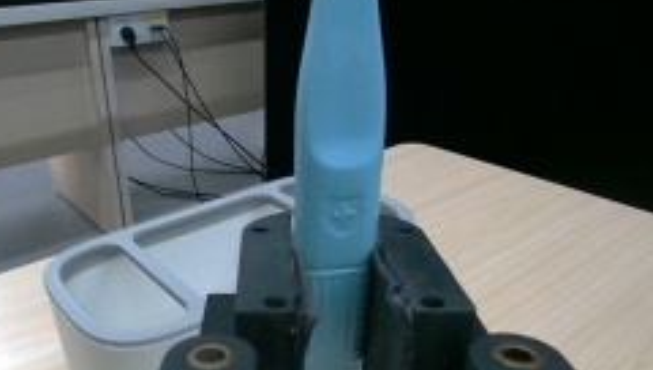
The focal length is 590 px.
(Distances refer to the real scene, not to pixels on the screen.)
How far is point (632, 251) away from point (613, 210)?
74mm

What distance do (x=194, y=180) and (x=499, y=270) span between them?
176.2cm

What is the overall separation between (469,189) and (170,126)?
4.254 ft

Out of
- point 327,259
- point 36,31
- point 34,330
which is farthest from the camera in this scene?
point 36,31

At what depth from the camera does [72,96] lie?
1496mm

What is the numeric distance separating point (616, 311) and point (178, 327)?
31.6 centimetres

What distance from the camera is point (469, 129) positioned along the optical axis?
1.301 metres

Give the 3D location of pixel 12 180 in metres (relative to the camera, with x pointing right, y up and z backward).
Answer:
(-1.243, 0.018, -2.232)

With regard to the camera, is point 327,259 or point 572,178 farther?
point 572,178

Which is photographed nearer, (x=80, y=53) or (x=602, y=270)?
(x=602, y=270)

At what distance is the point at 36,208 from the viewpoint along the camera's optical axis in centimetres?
200.5

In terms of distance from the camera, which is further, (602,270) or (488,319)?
(602,270)

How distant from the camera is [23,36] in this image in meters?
1.369

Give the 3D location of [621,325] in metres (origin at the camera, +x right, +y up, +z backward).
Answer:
(0.184, -0.088, -0.380)

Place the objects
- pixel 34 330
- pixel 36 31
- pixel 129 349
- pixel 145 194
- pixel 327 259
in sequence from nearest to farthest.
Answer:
pixel 327 259 → pixel 129 349 → pixel 34 330 → pixel 36 31 → pixel 145 194

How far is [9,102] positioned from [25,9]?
1.809 ft

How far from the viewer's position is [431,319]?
0.223ft

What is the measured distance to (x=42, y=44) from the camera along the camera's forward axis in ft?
4.603

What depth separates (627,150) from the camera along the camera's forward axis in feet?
3.446

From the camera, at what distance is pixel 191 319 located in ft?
0.614

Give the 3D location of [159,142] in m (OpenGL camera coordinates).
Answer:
(-0.636, 0.159, -2.198)

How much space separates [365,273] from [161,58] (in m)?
1.636

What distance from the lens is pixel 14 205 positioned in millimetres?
2032
